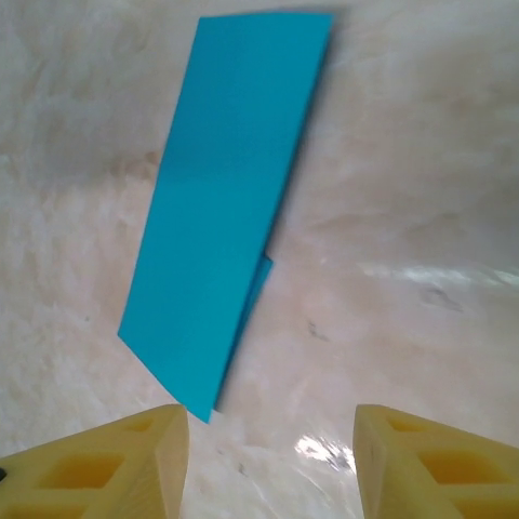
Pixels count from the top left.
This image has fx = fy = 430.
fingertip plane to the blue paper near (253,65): 16 cm
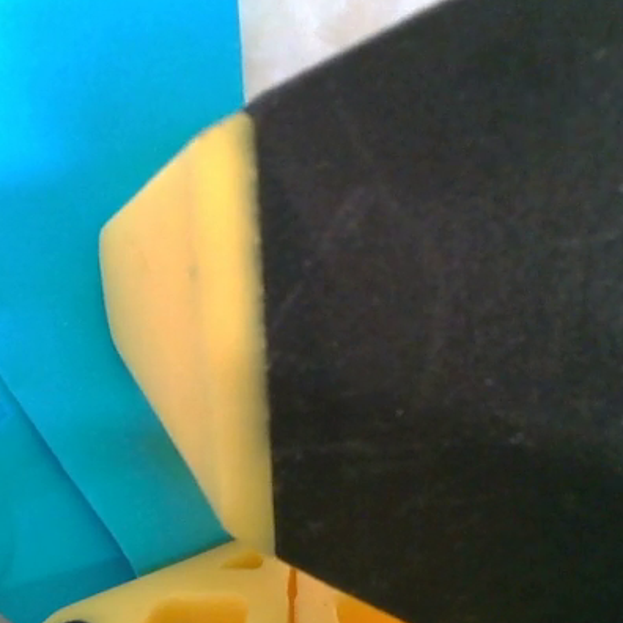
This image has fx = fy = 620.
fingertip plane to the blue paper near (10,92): 1 cm
